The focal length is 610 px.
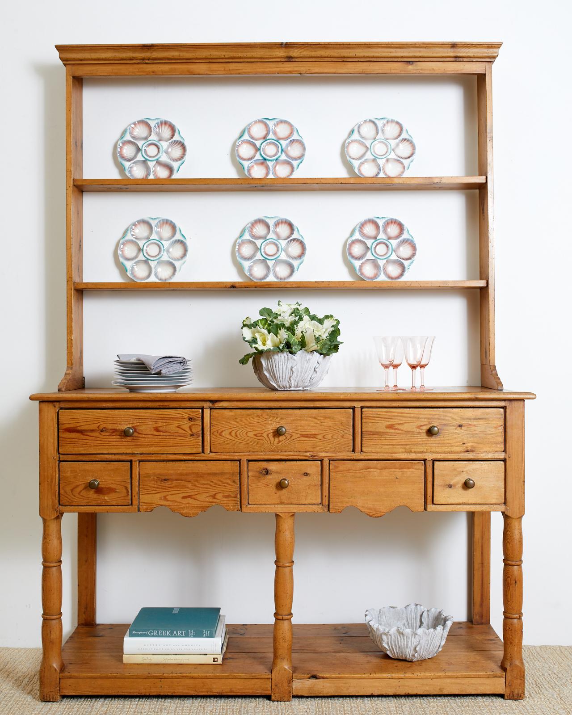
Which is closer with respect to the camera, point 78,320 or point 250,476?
point 250,476

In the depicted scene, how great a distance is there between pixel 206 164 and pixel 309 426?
1.13m

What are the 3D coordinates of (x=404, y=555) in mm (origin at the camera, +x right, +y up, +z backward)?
(460, -770, -2391)

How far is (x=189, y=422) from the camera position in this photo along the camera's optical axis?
1938 mm

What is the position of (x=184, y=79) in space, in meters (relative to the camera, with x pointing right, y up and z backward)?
(-0.39, 1.08, -2.38)

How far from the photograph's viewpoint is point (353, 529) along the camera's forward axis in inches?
94.0

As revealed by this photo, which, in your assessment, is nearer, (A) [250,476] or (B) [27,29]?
(A) [250,476]

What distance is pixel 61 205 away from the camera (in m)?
2.38

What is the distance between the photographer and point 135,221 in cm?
238

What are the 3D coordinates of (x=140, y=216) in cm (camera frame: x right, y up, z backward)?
(-57, 55, -239)

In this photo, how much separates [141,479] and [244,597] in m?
0.76

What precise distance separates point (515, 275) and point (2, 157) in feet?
6.72

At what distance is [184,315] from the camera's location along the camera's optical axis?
239 centimetres

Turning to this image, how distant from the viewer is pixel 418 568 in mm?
2393

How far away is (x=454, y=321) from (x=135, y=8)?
5.68 feet

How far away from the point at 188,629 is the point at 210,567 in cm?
39

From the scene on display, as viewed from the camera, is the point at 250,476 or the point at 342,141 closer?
the point at 250,476

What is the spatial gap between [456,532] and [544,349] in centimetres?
80

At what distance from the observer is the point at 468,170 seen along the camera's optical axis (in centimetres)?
238

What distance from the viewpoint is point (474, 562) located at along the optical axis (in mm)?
2346

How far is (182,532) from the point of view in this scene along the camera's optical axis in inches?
94.3
